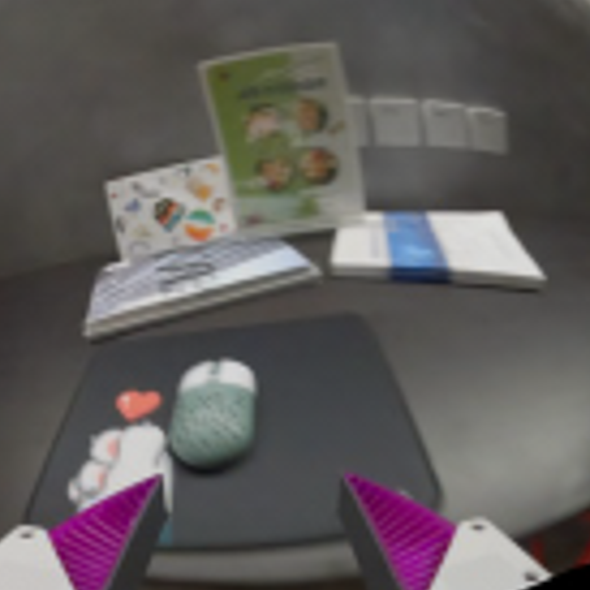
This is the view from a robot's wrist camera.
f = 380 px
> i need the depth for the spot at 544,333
~14.0 in
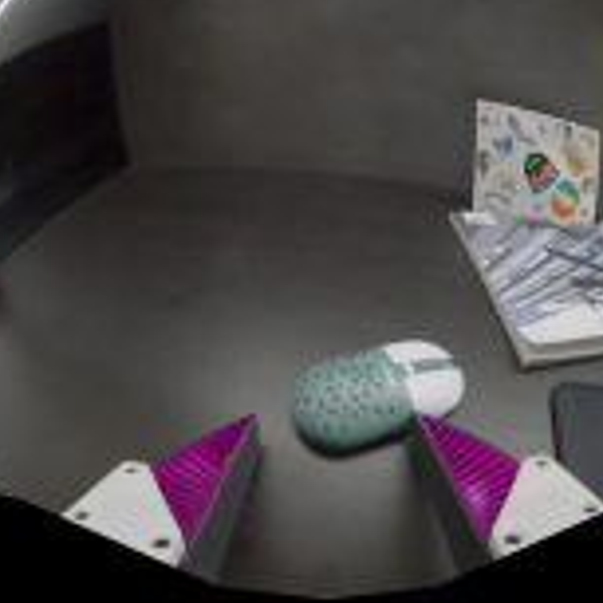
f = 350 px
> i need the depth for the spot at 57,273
~14.2 in
